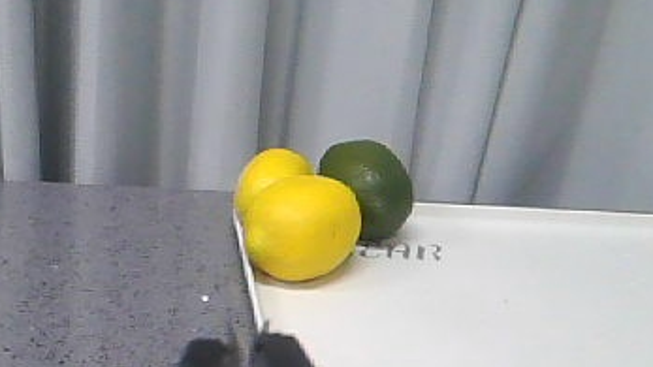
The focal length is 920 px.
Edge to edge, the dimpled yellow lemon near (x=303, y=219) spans 7.2 cm.
